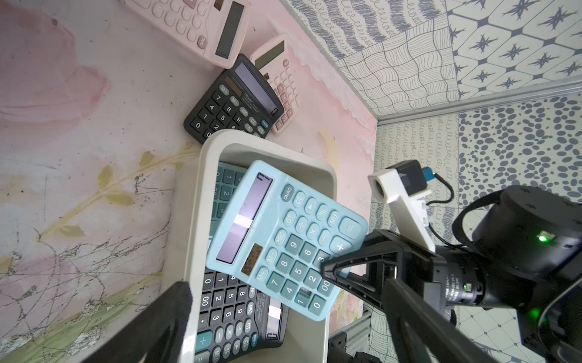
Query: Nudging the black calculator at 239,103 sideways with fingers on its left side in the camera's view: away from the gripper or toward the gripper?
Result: toward the gripper
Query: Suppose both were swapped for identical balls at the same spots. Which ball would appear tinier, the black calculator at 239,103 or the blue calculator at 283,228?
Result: the black calculator
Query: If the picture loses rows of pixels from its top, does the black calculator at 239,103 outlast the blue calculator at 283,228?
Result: no
